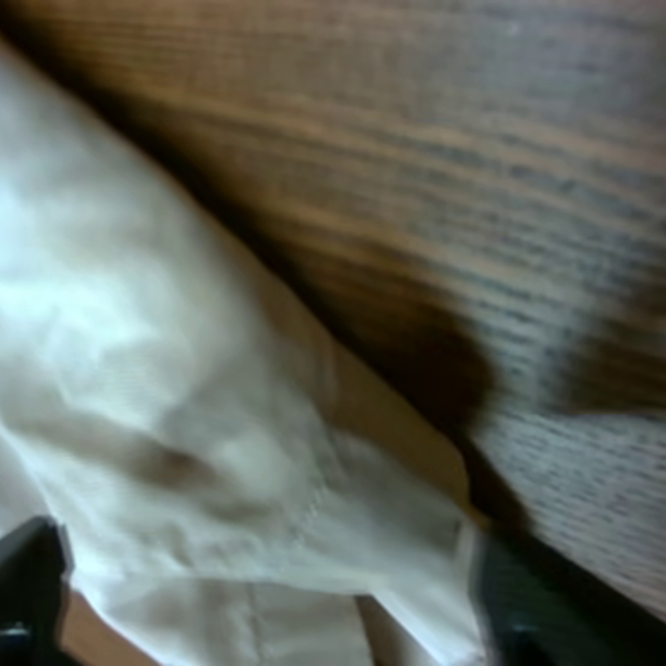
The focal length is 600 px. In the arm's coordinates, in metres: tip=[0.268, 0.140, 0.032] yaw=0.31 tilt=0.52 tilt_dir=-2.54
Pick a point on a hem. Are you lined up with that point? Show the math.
Hem: at (267, 559)
Going straight down, the gripper lands at: (313, 483)
Gap right in the picture ≈ -0.006 m
Gap up in the picture ≈ -0.020 m
Picture right, in the arm's axes = (cos(yaw), sin(yaw)) = (cos(0.31), sin(0.31)) = (0.952, 0.305)
Picture up, in the arm's axes = (-sin(yaw), cos(yaw)) = (-0.305, 0.952)
Move = gap right × picture right + gap up × picture up = -0.006 × (0.952, 0.305) + (-0.020) × (-0.305, 0.952) = (0.000, -0.021) m
Target = tip + move = (0.268, 0.140) + (0.000, -0.021) = (0.268, 0.119) m
Length of the move = √(0.000² + (-0.021)²) = 0.021 m
Lined up (within 0.02 m)? 0.021 ≥ 0.02, so no
